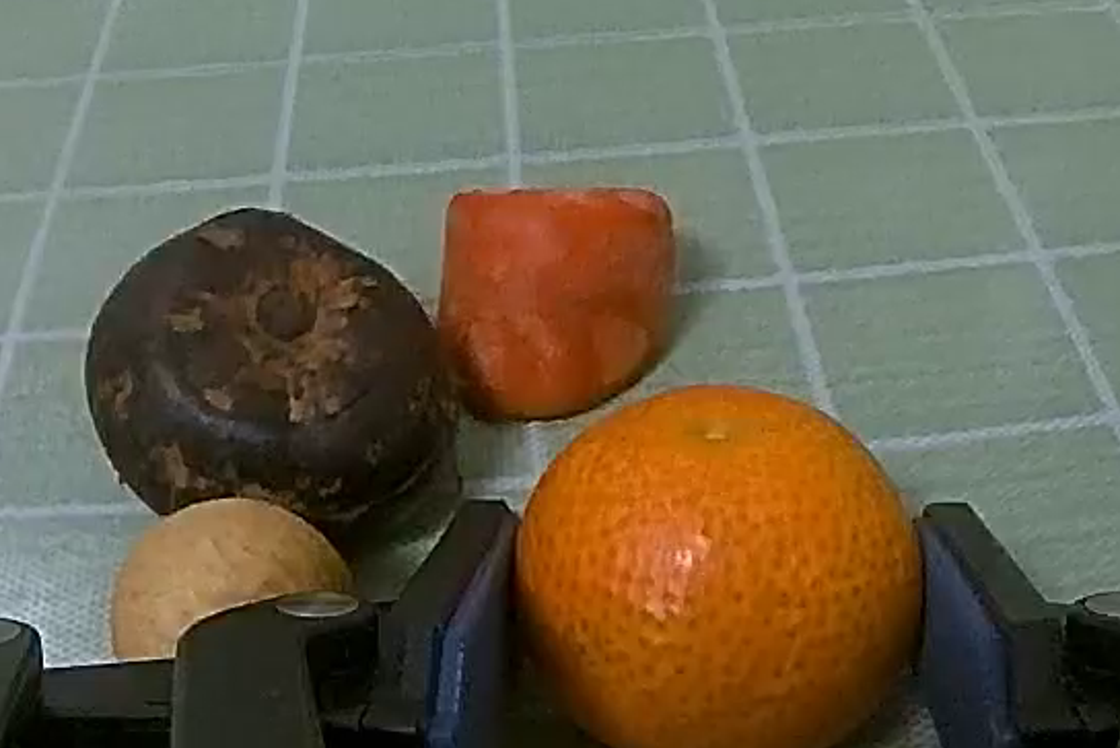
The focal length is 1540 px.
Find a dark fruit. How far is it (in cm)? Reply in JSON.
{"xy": [258, 359], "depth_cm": 16.4}
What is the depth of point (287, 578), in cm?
14.0
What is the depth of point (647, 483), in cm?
12.7
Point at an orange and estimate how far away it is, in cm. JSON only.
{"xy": [715, 553], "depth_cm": 12.2}
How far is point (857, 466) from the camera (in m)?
0.133
